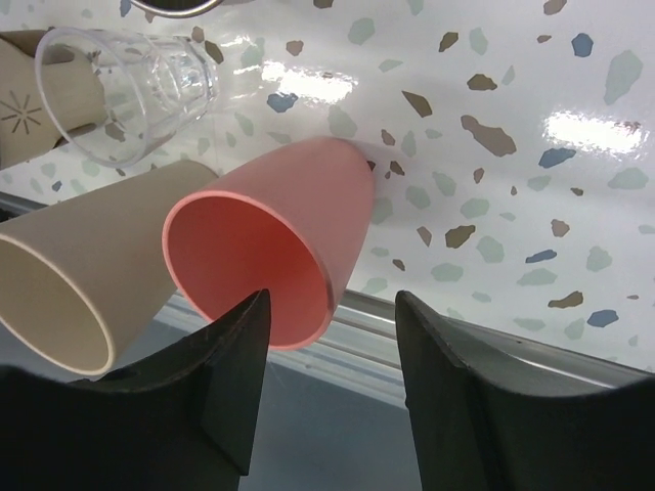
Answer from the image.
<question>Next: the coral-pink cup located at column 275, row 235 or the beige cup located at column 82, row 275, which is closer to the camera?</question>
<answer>the beige cup</answer>
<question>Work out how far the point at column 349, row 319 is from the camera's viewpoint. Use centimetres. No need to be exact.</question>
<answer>roughly 30cm</answer>
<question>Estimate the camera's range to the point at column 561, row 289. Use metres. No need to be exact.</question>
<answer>roughly 0.23m</answer>
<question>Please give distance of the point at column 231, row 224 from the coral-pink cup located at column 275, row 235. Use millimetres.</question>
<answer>roughly 30mm</answer>
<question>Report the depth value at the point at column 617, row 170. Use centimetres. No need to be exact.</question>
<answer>roughly 19cm</answer>
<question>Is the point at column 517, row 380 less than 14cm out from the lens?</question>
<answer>yes</answer>
